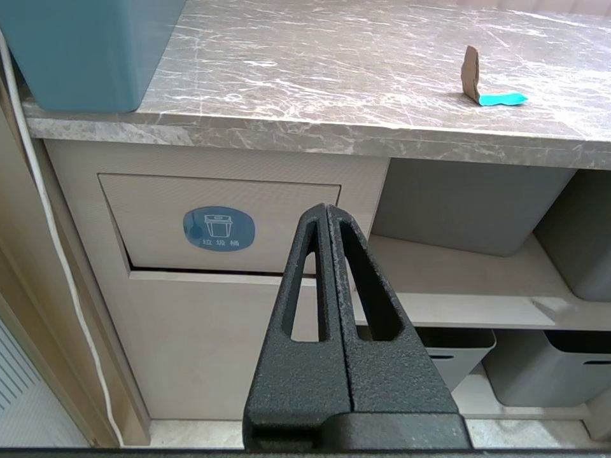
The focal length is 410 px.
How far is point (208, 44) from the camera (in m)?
0.552
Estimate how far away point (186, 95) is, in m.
0.440
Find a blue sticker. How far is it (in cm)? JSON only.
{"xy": [217, 228], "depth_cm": 59.6}
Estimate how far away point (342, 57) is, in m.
0.556
